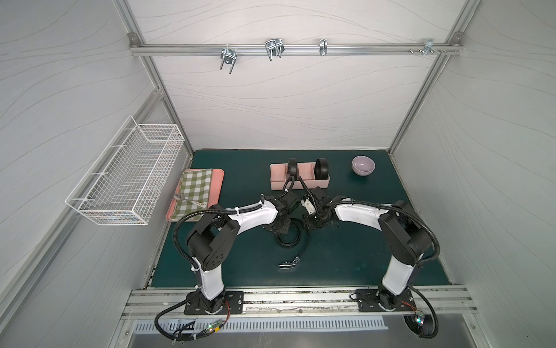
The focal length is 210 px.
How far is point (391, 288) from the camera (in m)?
0.64
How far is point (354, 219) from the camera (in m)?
0.62
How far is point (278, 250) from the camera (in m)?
0.87
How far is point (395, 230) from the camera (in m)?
0.49
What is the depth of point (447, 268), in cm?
88.2
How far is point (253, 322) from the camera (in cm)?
71.6
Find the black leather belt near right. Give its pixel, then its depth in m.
(292, 168), 0.985 m
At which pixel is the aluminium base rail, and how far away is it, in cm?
(149, 302), 76.1 cm
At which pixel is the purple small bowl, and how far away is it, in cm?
(361, 165), 113.8 cm
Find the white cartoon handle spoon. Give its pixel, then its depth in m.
(179, 196), 1.001 m
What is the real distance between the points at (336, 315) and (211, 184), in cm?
77.9
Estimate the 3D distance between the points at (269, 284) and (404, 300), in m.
0.49
